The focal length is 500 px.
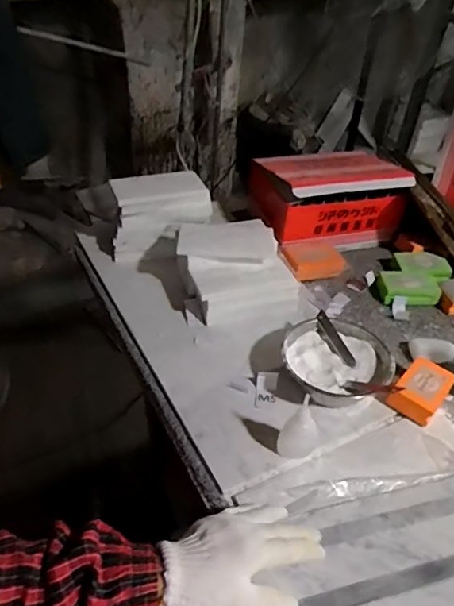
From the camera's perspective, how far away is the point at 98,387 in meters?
1.778

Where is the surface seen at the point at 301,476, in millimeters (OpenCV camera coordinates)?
(86, 202, 565)

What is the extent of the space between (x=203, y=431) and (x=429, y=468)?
275 mm

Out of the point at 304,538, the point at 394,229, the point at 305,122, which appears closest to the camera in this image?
the point at 304,538

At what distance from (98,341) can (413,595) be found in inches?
66.44

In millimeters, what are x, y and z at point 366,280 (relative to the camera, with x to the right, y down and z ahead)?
(235, -37, 840)

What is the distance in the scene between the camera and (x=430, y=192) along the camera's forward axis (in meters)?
0.864

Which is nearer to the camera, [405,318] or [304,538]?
[304,538]

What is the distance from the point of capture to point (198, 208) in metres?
0.852

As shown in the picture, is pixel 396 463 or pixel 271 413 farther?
pixel 271 413

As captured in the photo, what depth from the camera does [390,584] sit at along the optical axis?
465 millimetres

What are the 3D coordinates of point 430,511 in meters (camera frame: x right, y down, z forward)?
(0.222, 0.228, 0.523)

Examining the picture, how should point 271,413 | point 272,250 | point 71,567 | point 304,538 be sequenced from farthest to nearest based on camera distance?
point 272,250 > point 271,413 > point 304,538 > point 71,567

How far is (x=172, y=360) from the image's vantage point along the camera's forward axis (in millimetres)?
716

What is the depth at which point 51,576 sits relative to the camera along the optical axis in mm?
374

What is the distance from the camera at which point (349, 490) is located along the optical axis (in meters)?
0.541

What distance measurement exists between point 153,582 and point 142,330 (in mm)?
429

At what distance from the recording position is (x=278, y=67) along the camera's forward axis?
2307 millimetres

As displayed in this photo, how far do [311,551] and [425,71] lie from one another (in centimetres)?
252.6

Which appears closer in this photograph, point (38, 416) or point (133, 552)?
point (133, 552)

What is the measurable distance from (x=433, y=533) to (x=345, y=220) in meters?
0.549

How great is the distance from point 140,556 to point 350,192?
0.672m

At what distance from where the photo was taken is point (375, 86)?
8.405ft
